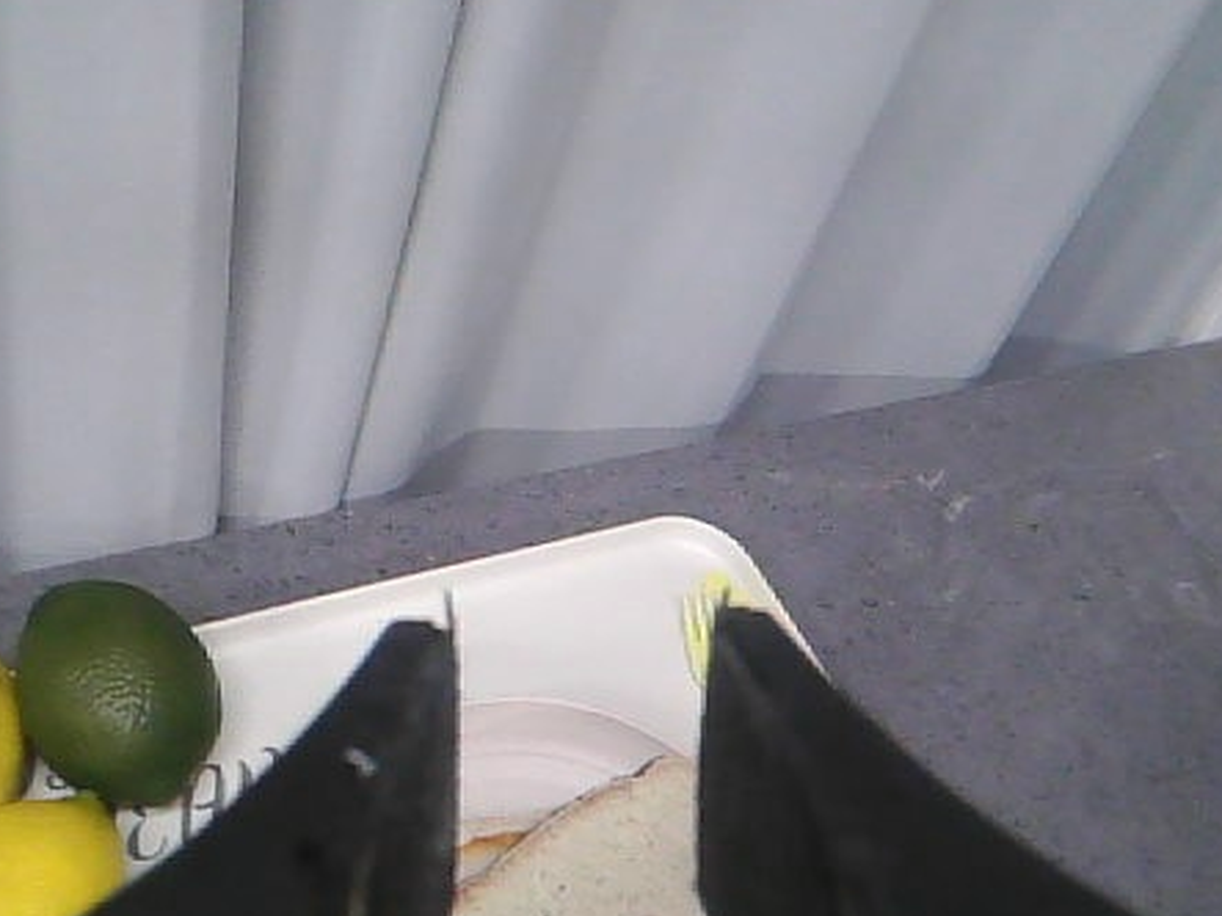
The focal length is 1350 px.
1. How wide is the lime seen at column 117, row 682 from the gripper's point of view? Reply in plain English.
About 6.6 centimeters across.
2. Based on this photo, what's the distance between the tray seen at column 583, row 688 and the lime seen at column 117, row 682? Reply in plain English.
I get 19.7 centimeters.
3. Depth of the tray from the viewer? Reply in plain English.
Roughly 57.1 centimeters from the viewpoint.
